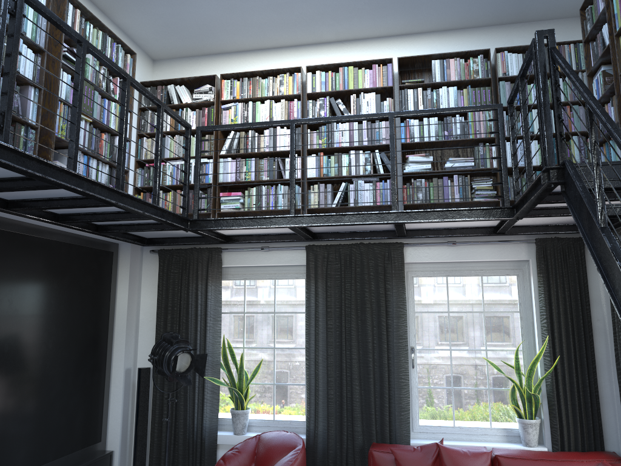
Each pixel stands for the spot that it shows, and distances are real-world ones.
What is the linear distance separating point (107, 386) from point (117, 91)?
9.00ft

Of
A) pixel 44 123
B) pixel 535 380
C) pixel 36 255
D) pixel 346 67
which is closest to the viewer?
pixel 44 123

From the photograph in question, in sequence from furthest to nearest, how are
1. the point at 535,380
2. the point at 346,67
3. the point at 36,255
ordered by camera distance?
the point at 346,67 → the point at 535,380 → the point at 36,255

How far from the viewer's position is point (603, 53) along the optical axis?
387cm

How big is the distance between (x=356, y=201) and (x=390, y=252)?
568 millimetres

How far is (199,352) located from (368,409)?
66.9 inches

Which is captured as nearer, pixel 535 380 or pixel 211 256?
pixel 535 380

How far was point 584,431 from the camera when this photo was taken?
4.42 m

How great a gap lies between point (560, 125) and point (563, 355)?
2.41 meters

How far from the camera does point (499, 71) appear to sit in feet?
16.3

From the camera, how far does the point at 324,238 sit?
5230mm

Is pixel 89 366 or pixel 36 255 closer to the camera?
pixel 36 255

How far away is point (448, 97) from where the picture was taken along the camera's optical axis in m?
5.03

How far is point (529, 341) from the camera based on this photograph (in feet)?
15.9

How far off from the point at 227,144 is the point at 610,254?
384cm

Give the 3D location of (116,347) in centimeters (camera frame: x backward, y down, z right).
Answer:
(-524, 133, -189)

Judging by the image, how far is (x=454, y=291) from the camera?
16.7ft

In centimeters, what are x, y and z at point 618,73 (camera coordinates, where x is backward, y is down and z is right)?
(-368, -94, 211)

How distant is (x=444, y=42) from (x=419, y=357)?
3105 millimetres

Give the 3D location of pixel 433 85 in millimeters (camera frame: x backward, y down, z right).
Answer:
(-5099, -1197, 1171)

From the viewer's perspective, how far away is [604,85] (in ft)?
13.1

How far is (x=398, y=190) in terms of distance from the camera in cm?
514

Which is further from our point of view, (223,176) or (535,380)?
(223,176)
